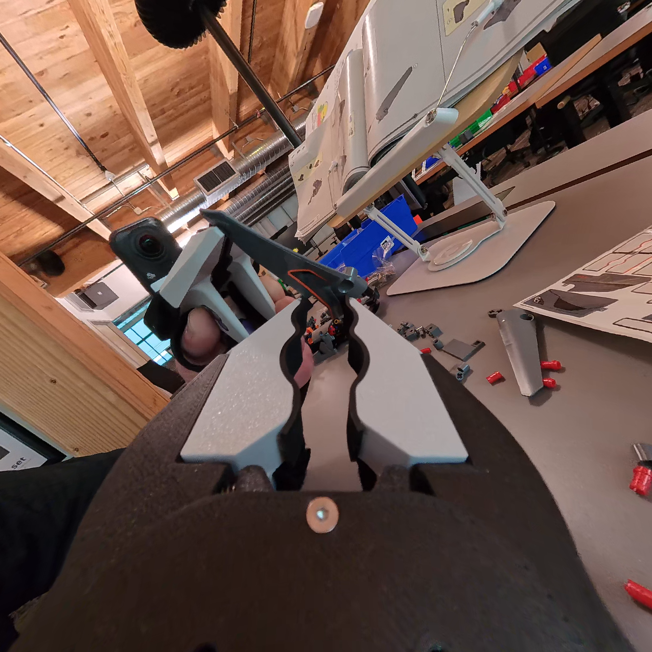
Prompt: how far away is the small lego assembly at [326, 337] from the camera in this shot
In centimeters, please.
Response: I'd estimate 44.0 cm.

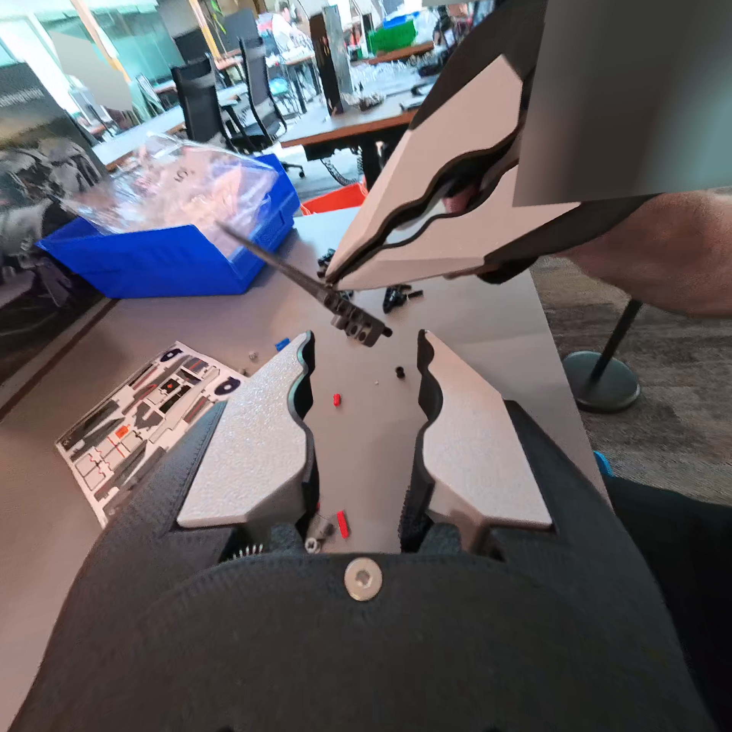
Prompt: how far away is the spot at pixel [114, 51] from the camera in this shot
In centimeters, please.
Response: I'd estimate 470.8 cm.

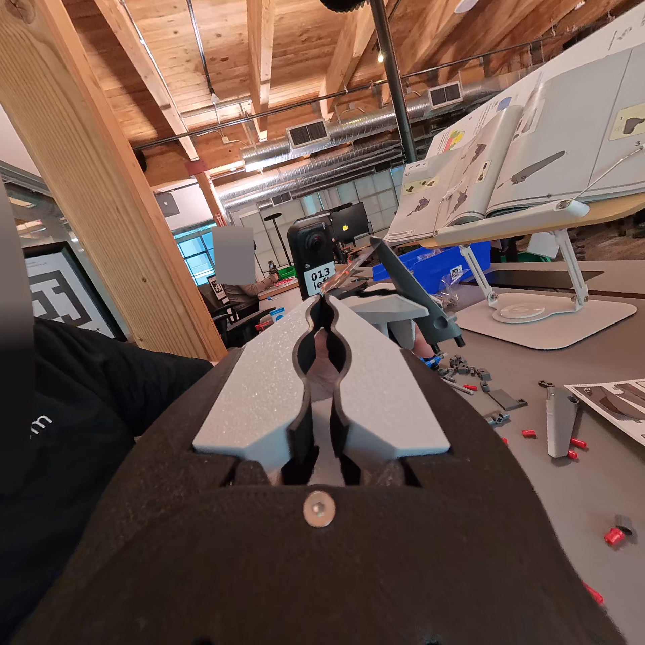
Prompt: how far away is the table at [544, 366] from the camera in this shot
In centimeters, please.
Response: I'd estimate 33.3 cm.

